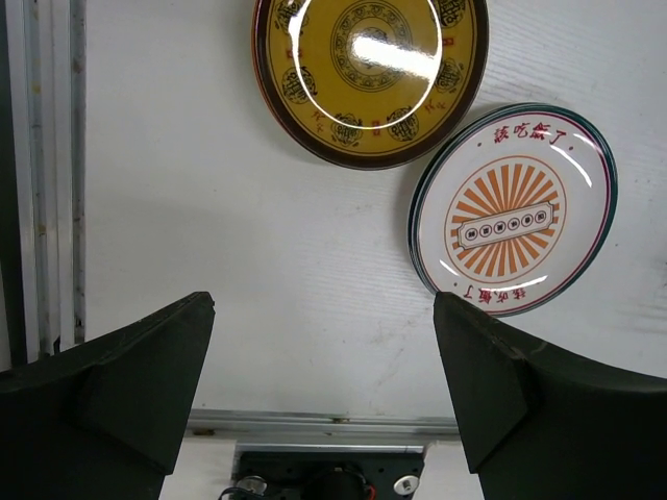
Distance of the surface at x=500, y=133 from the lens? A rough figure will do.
31 cm
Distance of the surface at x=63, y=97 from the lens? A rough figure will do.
27 cm
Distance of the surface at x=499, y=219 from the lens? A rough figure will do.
34 cm
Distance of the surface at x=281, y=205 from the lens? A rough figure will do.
31 cm
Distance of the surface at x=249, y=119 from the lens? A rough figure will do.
29 cm
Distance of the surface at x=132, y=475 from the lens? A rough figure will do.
9 cm
